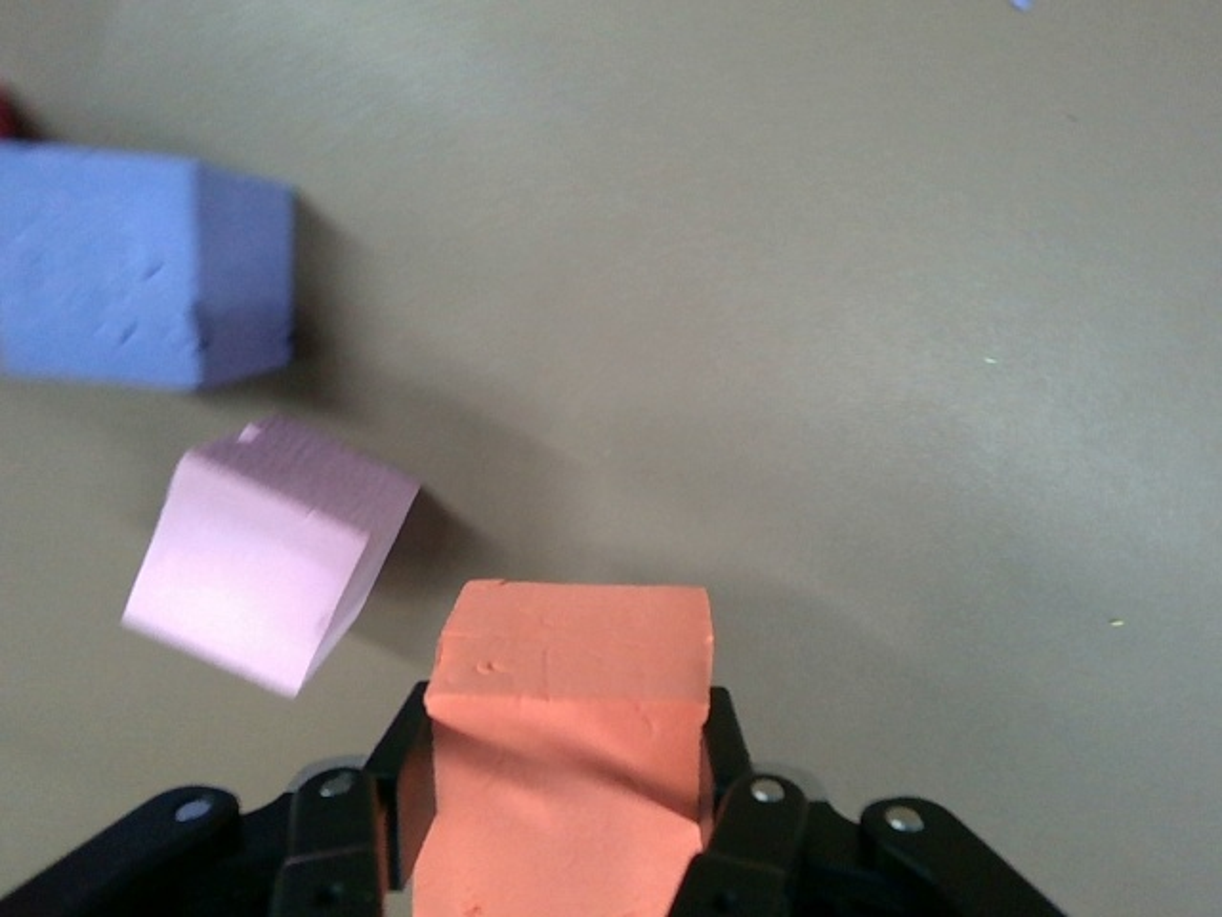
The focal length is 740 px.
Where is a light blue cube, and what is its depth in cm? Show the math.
Location: (146, 266)
Edge pixels: (138, 385), (151, 156)
Apparent span = √((151 - 138)² + (385 - 156)²) = 229 px
Physical span ≈ 6.2 cm
Distance = focal length · physical span / apparent span = 740 · 6.2 / 229 = 20.0 cm
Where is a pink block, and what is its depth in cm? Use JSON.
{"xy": [277, 526], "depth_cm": 22.1}
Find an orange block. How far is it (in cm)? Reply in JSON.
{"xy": [566, 702], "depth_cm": 14.0}
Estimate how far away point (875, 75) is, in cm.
23.8
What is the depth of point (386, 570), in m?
0.29
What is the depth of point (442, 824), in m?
0.15
